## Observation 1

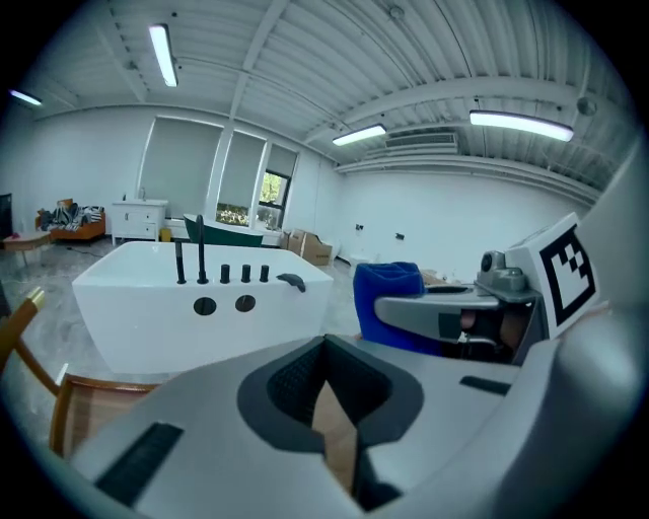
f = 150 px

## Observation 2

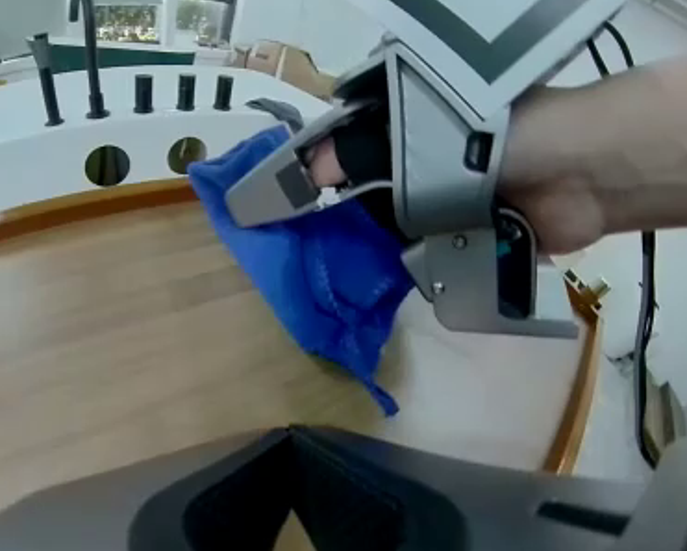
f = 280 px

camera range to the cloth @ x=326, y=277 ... 0.14 m
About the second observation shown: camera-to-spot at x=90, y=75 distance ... 0.36 m
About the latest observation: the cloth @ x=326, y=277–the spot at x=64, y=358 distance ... 0.14 m
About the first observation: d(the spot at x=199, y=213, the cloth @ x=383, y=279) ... 3.91 m
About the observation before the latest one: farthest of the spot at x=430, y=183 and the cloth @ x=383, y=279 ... the spot at x=430, y=183
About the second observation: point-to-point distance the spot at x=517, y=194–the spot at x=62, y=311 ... 0.22 m
